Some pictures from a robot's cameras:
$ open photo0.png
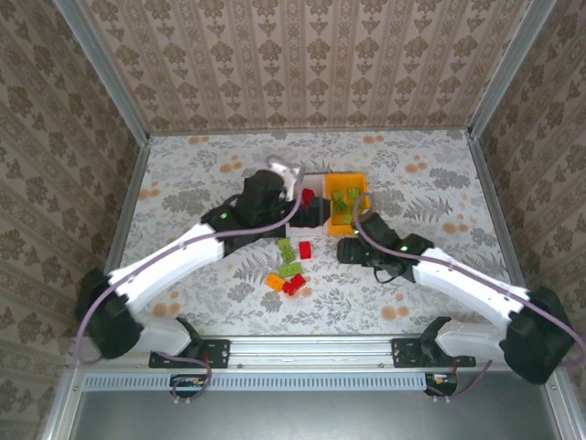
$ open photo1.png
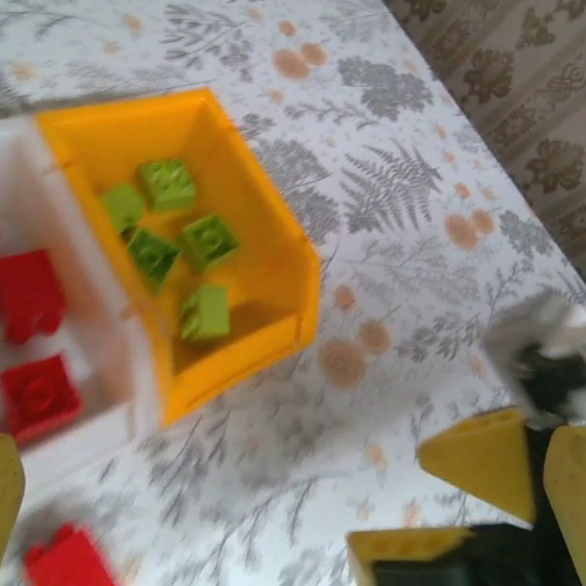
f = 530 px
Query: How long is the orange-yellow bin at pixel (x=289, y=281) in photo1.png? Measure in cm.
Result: 17.9
